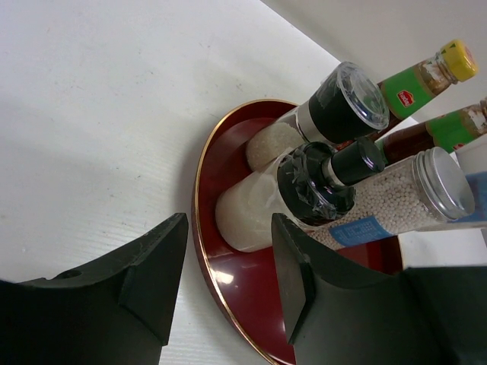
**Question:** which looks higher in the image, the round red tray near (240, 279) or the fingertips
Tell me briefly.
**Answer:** The fingertips are higher in the image.

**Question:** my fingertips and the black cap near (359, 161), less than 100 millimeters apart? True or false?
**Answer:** True

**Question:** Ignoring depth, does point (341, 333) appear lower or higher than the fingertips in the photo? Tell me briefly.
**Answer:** Point (341, 333) is lower in the photo.

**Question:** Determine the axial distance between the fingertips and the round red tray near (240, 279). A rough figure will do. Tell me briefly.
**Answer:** Roughly 22 millimeters ahead of the tips.

